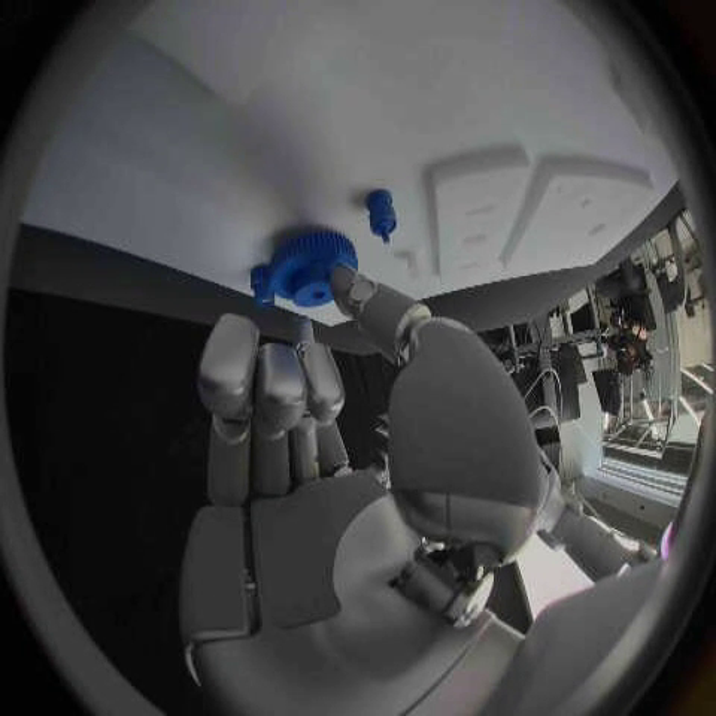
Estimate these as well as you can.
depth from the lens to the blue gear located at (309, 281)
11.5 centimeters
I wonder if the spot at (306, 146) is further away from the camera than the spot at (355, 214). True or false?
false
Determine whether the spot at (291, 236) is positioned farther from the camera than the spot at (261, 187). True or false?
true
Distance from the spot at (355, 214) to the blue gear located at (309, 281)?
4.1 centimeters
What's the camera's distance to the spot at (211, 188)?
6.5 centimeters
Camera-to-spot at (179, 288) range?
13.7 centimeters
